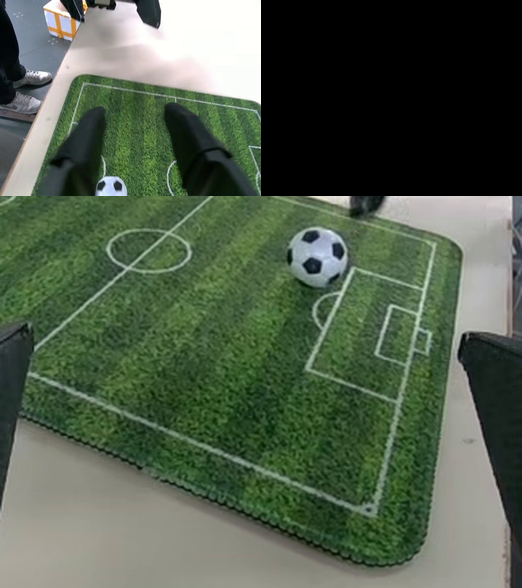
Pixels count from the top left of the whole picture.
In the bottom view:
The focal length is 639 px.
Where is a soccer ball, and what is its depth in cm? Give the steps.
Location: (317, 256)
Opposite edges: (287, 257), (348, 257)
Size in the image = 348 - 287 = 61 px
Actual size ≈ 2.5 cm
Depth = focal length × actual size / size in the image = 639 × 2.5 / 61 = 26.2 cm
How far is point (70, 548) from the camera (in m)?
0.148
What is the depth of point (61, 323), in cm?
21.2
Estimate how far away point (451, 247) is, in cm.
30.5
